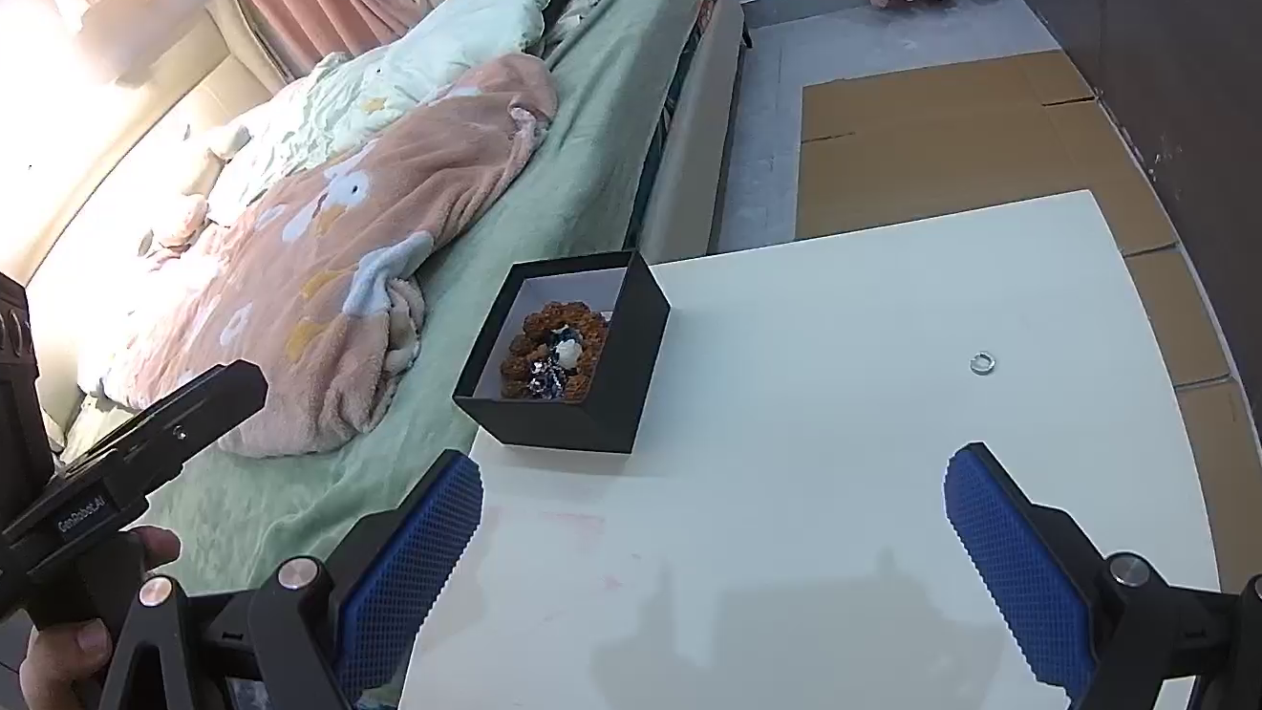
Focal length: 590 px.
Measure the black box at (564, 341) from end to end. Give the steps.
Real size ≈ 13.6 cm
Opposite edges: (536, 445), (588, 255)
Apparent size = √((588 - 536)² + (445 - 255)²) = 197 px
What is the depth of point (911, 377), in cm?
31.9
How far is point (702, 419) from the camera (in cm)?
35.2
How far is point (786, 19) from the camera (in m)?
1.779
